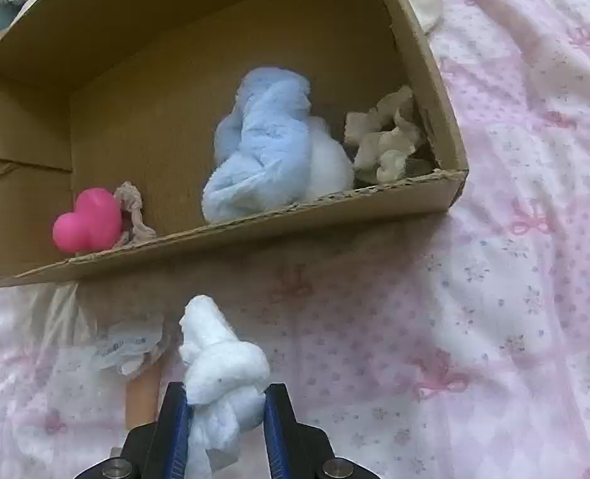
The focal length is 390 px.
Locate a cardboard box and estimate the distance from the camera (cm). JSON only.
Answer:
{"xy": [447, 175], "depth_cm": 10.2}

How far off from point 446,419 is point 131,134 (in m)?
0.272

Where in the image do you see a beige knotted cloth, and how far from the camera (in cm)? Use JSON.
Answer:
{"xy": [387, 138], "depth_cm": 17.0}

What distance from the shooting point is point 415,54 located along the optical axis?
124 mm

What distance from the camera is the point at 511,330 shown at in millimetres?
148

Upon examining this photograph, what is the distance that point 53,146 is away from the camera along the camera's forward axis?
27.7 centimetres

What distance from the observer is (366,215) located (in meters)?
0.162

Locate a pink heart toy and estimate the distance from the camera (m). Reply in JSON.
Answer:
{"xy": [89, 228], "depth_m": 0.231}

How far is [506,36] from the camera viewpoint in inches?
8.57

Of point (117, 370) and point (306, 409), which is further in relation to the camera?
point (117, 370)

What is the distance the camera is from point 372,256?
0.618ft

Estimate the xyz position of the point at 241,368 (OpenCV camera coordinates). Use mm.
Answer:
(-15, 37, 107)

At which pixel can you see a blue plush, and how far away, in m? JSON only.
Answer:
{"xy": [264, 144], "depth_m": 0.165}

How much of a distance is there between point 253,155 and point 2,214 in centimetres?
19.8

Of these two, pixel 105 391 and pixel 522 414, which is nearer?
pixel 522 414

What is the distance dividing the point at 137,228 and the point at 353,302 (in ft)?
0.495

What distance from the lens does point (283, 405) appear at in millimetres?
101

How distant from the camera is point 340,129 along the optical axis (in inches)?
8.27

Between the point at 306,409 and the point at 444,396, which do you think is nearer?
the point at 444,396

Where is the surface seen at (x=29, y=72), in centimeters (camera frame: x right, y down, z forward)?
(-20.6, -14.8, 24.4)

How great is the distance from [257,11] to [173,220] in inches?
6.22

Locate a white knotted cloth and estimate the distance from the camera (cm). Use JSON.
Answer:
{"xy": [222, 358], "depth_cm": 10.8}
